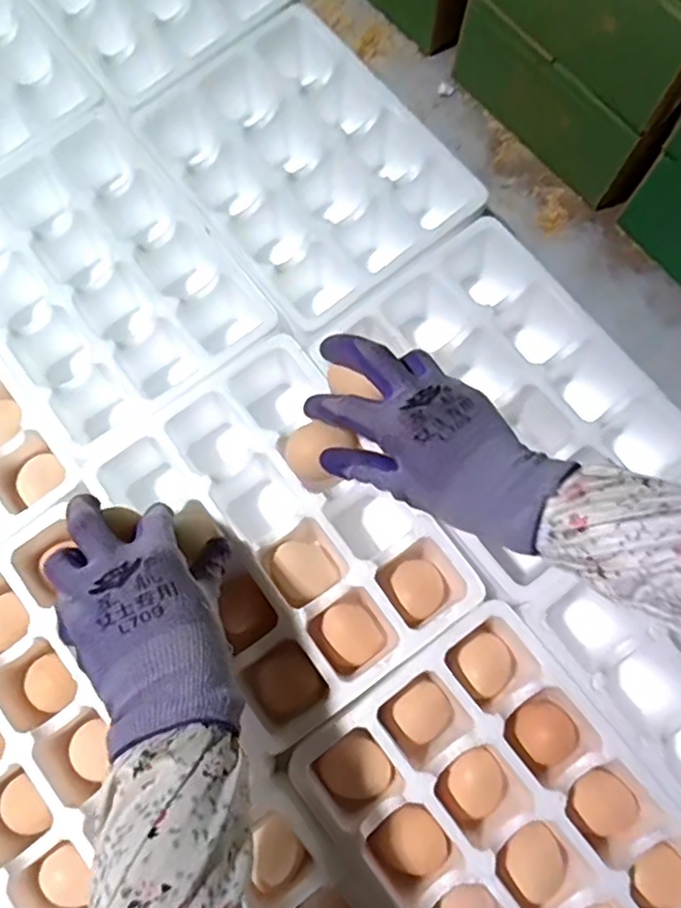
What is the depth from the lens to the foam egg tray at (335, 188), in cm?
53.3
